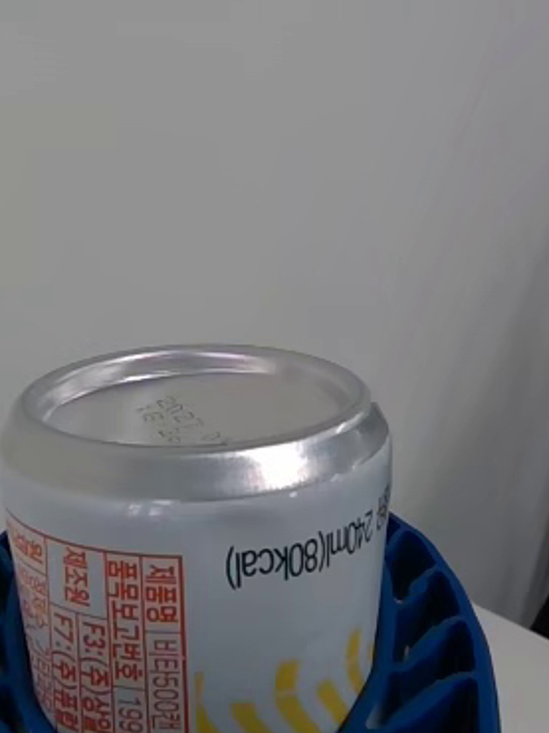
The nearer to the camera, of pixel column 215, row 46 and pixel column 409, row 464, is pixel column 215, row 46.
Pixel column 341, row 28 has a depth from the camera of 50.1 cm.
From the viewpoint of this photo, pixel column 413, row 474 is 83.5 cm away.
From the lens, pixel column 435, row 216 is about 70.3 cm away.
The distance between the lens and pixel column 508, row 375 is 99.3 cm.
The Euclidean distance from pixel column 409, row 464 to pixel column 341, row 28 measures 46.3 cm.
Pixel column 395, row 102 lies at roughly 58.5 cm from the camera.
